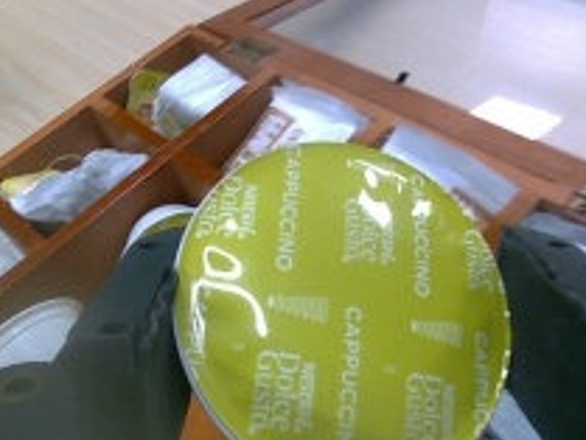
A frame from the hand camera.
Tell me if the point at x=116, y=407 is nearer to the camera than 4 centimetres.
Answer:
No
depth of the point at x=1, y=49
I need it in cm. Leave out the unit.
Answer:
44.5
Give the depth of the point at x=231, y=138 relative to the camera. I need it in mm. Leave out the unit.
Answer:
270
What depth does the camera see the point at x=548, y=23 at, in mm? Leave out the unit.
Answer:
340
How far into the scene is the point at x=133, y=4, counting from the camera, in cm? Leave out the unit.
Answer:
44.9
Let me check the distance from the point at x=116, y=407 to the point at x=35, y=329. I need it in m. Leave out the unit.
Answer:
0.161
